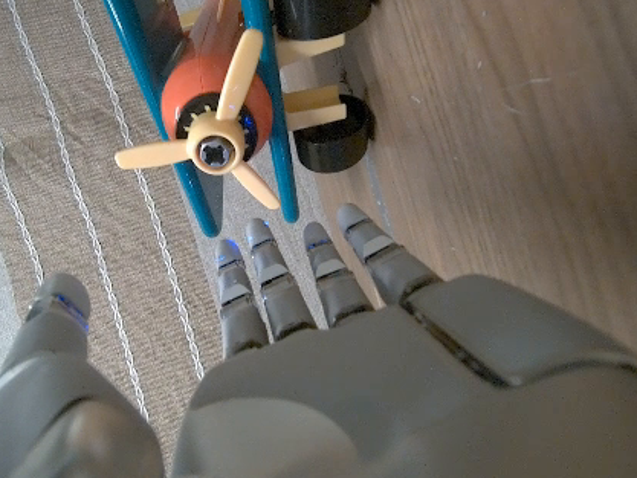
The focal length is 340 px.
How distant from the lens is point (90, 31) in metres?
0.514

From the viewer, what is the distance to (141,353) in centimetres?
50.5

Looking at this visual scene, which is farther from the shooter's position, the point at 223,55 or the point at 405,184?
the point at 405,184

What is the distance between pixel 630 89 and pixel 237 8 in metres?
0.277

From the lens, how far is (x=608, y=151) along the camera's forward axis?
0.392 ft

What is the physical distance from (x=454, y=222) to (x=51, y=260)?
585 mm

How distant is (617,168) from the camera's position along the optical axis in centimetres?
11.9

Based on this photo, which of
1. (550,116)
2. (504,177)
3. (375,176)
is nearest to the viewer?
(550,116)

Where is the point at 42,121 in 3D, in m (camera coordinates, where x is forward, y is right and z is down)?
(0.495, -0.464, -0.183)

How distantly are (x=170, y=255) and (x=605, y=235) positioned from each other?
1.683ft

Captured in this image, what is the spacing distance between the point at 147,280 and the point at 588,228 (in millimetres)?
531

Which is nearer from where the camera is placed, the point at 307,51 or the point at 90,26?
the point at 307,51

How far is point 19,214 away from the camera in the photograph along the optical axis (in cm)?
47.8

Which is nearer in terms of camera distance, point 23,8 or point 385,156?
point 385,156

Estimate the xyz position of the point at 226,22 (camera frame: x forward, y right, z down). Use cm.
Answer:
(25.7, -7.2, -15.5)

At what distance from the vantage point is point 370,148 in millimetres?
301

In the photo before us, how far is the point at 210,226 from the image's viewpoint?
30.0 centimetres

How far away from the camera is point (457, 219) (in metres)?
0.208

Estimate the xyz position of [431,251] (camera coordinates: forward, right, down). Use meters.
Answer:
(0.248, 0.072, 0.008)

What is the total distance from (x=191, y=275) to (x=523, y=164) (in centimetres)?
47.6

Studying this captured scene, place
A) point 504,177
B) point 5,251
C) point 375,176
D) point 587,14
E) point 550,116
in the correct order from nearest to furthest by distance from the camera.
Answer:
point 587,14 < point 550,116 < point 504,177 < point 375,176 < point 5,251

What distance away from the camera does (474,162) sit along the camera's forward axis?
0.588ft

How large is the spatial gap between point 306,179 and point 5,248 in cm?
51.0
